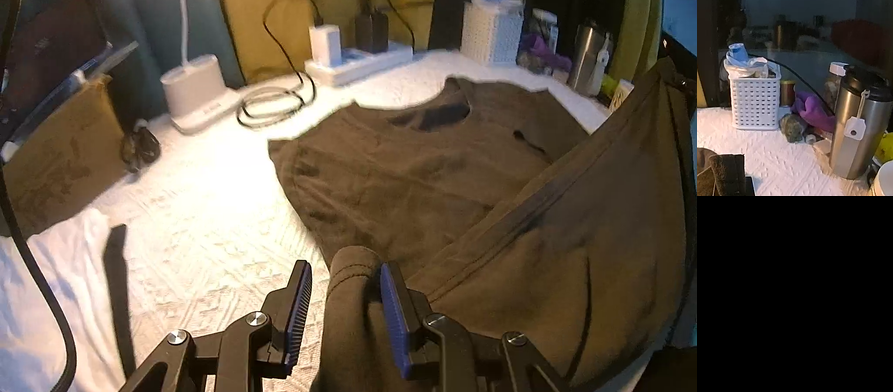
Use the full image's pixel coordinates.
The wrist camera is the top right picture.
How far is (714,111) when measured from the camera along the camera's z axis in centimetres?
50.7

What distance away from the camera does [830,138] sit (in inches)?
17.15

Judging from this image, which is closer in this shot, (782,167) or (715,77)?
(782,167)

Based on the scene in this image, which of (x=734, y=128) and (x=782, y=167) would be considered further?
(x=734, y=128)

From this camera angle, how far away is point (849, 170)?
330 millimetres

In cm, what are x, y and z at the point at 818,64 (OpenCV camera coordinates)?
(6.5, -9.1, 61.5)

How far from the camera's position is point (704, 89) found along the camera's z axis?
50.7 centimetres

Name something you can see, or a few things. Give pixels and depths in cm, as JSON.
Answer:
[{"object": "steel tumbler", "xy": [858, 122], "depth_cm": 29.2}, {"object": "white basket", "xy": [756, 101], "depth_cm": 42.9}]

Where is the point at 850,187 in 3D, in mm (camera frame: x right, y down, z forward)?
(97, 139, 338)

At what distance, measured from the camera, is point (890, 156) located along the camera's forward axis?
37.1cm

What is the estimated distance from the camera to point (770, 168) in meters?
0.36

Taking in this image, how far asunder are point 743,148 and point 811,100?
0.16m

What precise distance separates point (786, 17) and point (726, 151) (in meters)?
0.35

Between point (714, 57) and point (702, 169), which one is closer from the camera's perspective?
point (702, 169)

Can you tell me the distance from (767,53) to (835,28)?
0.644ft

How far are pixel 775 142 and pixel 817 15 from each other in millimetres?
339

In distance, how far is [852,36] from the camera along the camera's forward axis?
60.7 cm

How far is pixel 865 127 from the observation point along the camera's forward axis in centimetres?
29.4
